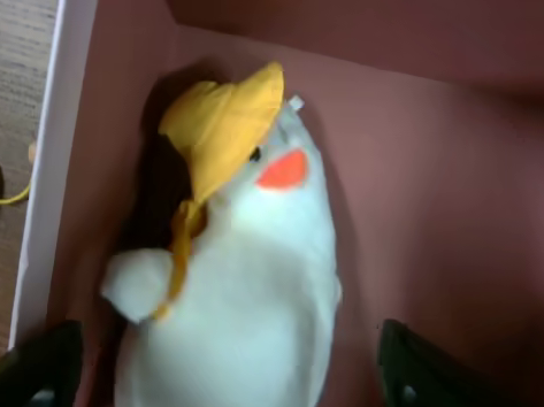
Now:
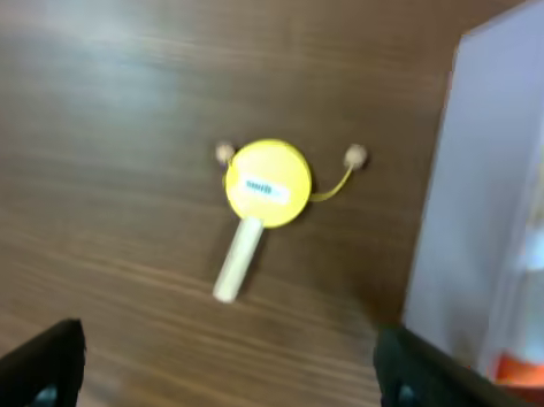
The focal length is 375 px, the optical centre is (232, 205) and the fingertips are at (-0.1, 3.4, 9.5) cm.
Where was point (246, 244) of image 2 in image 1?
out of view
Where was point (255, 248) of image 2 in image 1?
out of view
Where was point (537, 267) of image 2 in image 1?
[129, 315]
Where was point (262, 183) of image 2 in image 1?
out of view
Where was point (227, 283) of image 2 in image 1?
out of view
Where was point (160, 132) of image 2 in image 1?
out of view
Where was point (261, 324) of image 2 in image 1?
out of view
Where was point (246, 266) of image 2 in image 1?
out of view
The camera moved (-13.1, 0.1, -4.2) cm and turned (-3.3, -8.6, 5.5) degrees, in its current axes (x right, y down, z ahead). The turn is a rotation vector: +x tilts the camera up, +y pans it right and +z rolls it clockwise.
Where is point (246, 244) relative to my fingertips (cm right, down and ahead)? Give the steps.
In image 1: out of view, so can't triangulate
Estimated depth ≈ 22.5 cm
Right of the camera = (x - centre x) * depth / focal length = (246 - 232) * 22.5 / 375 = 0.8 cm
Down from the camera = (y - centre y) * depth / focal length = (244 - 205) * 22.5 / 375 = 2.3 cm
From the fingertips = (right, down, depth) - fingertips = (0.8, 2.3, 22.5) - (-0.1, 3.4, 9.5) = (0.9, -1.1, 13.0) cm
Between the fingers? no
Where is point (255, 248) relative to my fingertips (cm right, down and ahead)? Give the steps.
In image 1: out of view, so can't triangulate
Estimated depth ≈ 24.1 cm
Right of the camera = (x - centre x) * depth / focal length = (255 - 232) * 24.1 / 375 = 1.5 cm
Down from the camera = (y - centre y) * depth / focal length = (248 - 205) * 24.1 / 375 = 2.8 cm
From the fingertips = (right, down, depth) - fingertips = (1.5, 2.8, 24.1) - (-0.1, 3.4, 9.5) = (1.6, -0.6, 14.6) cm
Between the fingers? no
